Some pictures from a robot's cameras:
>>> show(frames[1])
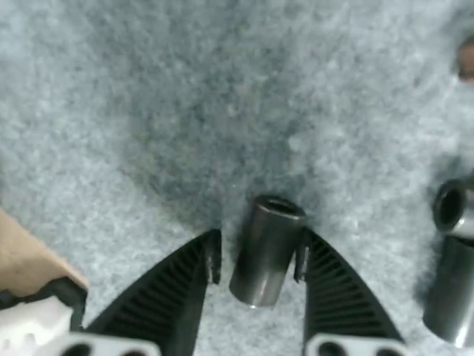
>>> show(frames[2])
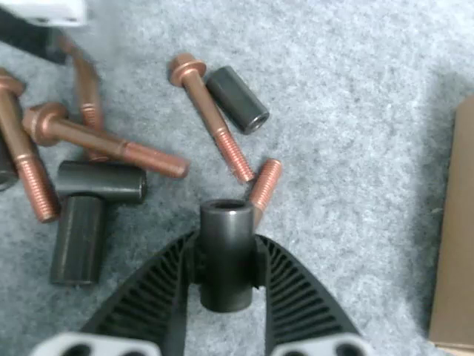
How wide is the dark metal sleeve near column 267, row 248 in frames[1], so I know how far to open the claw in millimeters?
18
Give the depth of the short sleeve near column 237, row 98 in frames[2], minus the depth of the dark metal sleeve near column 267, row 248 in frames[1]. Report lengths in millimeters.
58
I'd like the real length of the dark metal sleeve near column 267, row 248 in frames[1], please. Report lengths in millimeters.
37
